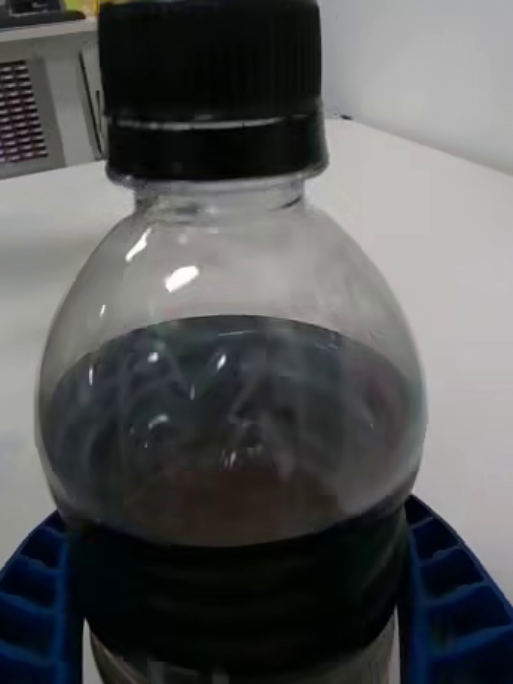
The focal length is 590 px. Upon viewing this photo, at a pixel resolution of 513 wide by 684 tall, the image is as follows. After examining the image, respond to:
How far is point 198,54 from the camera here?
78 mm

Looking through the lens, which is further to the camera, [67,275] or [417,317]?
[67,275]

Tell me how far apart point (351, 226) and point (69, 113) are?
45.57 inches

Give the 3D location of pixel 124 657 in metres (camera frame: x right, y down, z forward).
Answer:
(-0.023, 0.055, 0.102)

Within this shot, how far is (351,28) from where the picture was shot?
760 mm

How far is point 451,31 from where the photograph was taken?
0.599 m

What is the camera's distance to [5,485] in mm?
261

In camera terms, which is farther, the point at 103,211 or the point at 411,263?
the point at 103,211

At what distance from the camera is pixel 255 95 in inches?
3.17

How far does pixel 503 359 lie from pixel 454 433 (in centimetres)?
7.0

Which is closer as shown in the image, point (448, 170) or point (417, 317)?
point (417, 317)

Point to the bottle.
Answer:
[237, 359]

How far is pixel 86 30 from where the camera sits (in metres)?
1.309

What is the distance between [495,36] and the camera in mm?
549

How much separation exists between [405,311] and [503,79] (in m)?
0.333

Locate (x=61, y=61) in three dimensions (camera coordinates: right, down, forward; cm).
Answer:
(-45.6, -65.7, 133.5)

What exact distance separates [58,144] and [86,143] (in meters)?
0.078

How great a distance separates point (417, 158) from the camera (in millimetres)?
631
